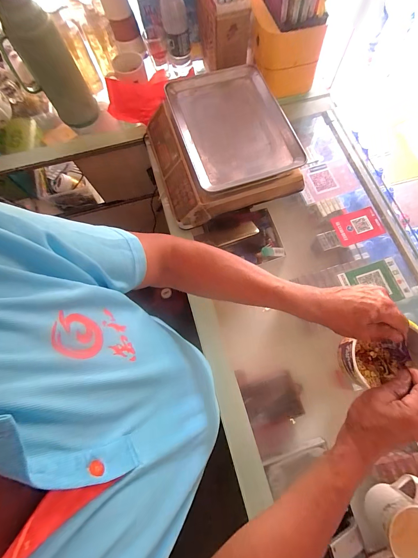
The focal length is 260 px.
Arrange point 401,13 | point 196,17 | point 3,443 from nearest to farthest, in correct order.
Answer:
point 3,443 < point 196,17 < point 401,13

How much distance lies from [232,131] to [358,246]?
0.490 metres

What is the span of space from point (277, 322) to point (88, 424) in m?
0.696

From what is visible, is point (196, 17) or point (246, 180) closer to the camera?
point (246, 180)

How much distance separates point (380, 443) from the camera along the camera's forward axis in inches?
12.30

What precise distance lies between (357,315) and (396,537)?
0.368 meters

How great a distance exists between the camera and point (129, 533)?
0.210 m

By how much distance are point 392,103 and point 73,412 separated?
7.058ft

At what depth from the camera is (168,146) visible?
64.2cm

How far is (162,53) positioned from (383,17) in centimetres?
128.6

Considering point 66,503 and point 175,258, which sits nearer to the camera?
point 66,503

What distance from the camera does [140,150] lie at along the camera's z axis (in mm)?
752

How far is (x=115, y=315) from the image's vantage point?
0.926ft

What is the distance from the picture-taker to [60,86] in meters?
0.694

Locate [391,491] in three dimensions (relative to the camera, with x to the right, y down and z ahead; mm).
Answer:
(307, 354, 417)

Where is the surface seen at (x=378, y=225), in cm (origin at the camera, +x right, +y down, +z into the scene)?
(41.8, -13.2, 60.3)

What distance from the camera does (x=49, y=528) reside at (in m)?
0.168

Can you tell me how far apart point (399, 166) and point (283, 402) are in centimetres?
181.2

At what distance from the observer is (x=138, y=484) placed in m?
0.229

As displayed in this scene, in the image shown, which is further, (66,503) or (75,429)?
(75,429)

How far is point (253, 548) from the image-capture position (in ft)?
0.973

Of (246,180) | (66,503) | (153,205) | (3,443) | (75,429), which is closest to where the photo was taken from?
(3,443)

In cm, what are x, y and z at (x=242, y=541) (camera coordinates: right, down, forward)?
(4.2, 30.5, 30.9)
